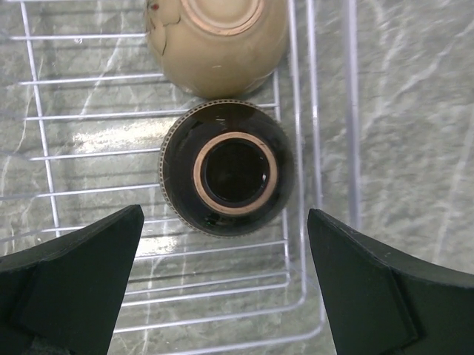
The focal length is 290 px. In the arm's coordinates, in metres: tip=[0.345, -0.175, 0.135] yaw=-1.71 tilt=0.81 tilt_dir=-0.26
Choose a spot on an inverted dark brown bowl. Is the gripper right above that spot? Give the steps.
Inverted dark brown bowl: pixel (228, 168)
Where the gripper would land: (220, 202)
Gap right in the image ~ 0.005 m
Gap up in the image ~ 0.022 m
Image right, in the arm's axes = (cos(yaw), sin(yaw)) = (cos(-1.71), sin(-1.71)) = (-0.139, -0.990)
Image up, in the arm's axes = (-sin(yaw), cos(yaw)) = (0.990, -0.139)
Move = gap right * image right + gap up * image up = 0.005 * (-0.139, -0.990) + 0.022 * (0.990, -0.139) = (0.021, -0.008) m
New position = tip + move = (0.345, -0.175) + (0.021, -0.008) = (0.366, -0.183) m
Distance to move = sqrt(0.021**2 + (-0.008)**2) = 0.022 m
Lined up (within 0.02 m)? 0.022 >= 0.02, so no
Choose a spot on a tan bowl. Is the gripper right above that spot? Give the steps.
Tan bowl: pixel (218, 38)
Where the gripper would land: (220, 202)
Gap right in the image ~ -0.001 m
Gap up in the image ~ 0.103 m
Image right, in the arm's axes = (cos(yaw), sin(yaw)) = (cos(-1.71), sin(-1.71)) = (-0.139, -0.990)
Image up, in the arm's axes = (-sin(yaw), cos(yaw)) = (0.990, -0.139)
Move = gap right * image right + gap up * image up = -0.001 * (-0.139, -0.990) + 0.103 * (0.990, -0.139) = (0.102, -0.013) m
New position = tip + move = (0.345, -0.175) + (0.102, -0.013) = (0.447, -0.188) m
Distance to move = sqrt(0.102**2 + (-0.013)**2) = 0.103 m
Lined up (within 0.02 m)? 0.103 >= 0.02, so no
